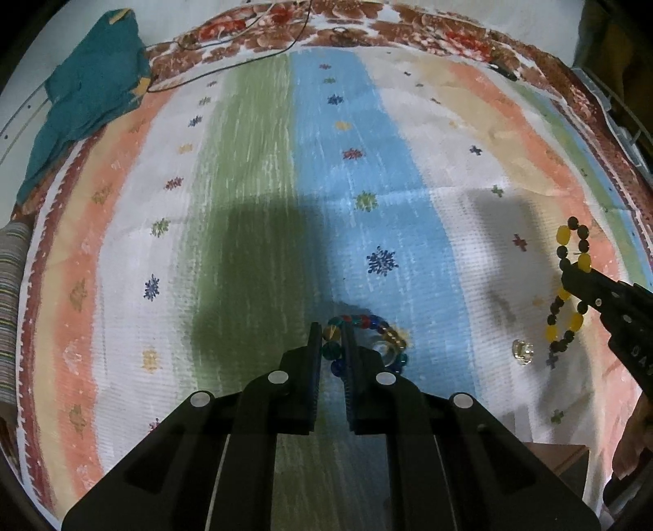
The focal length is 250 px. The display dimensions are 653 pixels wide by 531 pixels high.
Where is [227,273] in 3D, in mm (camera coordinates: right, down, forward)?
(-78, 3, 179)

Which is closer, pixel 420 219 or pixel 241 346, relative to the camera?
pixel 241 346

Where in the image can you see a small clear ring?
(385, 352)

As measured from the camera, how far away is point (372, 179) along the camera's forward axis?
0.214m

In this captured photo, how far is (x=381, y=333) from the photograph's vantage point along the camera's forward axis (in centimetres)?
16.3

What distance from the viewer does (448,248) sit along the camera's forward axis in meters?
0.187

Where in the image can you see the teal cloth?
(86, 102)

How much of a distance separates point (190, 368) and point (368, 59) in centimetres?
51.5

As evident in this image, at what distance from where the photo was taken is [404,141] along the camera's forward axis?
0.236 metres

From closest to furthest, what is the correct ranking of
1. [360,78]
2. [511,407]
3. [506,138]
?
[511,407] < [506,138] < [360,78]

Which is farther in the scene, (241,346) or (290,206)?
(290,206)

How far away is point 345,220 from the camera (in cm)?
19.8

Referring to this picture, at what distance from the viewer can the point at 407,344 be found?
0.161 meters

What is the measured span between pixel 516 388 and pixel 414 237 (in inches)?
6.05

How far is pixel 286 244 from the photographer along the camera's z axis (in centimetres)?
19.1

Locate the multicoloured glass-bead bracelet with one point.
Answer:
[369,321]

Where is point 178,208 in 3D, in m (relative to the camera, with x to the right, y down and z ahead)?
(-0.144, -0.057, 0.202)

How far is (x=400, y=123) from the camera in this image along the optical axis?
0.248 m

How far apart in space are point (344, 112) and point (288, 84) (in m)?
0.115

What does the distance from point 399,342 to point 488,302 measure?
0.083 metres
